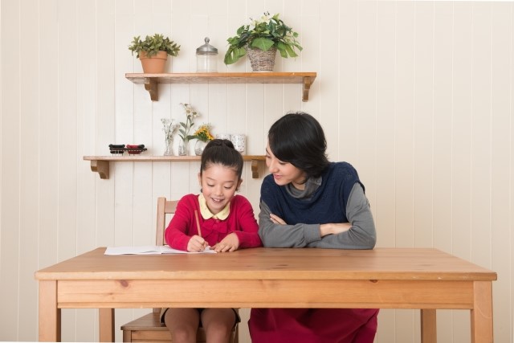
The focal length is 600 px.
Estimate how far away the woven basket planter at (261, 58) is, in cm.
316.8
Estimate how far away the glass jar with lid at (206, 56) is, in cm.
323.8
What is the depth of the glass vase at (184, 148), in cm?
327.9
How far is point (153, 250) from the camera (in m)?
1.941
